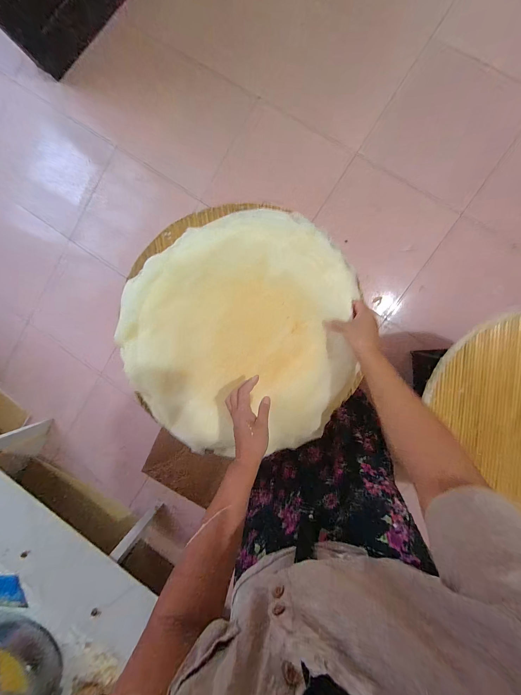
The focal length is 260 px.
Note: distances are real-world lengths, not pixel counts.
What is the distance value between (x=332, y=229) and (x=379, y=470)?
961 mm

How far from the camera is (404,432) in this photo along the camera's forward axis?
391 mm

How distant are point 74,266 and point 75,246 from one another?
0.109 meters

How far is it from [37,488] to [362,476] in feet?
4.780

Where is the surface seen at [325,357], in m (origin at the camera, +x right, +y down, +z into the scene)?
(0.143, 0.022, 0.574)

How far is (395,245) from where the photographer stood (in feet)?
3.640

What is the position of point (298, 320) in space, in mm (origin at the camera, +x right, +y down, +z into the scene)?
(86, -61, 592)

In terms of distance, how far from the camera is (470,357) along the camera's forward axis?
0.637 m

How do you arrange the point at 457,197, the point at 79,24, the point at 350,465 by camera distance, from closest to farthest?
1. the point at 350,465
2. the point at 457,197
3. the point at 79,24

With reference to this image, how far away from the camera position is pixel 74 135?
1.454 metres

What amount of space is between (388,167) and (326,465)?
1091mm

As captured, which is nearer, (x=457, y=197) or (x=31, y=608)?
(x=31, y=608)

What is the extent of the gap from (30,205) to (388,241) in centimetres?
180.8

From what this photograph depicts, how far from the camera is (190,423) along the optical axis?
2.132 feet

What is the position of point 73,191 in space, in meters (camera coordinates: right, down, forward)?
(-0.946, -0.793, 1.330)

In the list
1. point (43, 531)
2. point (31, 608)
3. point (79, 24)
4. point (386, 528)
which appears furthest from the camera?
point (79, 24)

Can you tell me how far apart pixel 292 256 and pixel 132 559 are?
1.490m

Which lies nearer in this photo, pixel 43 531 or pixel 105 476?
pixel 43 531

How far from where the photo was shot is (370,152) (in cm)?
101.9

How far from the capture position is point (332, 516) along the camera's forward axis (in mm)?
573

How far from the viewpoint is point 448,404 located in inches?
25.77

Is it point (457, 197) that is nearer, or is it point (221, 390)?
point (221, 390)

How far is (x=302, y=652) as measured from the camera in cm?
21.7
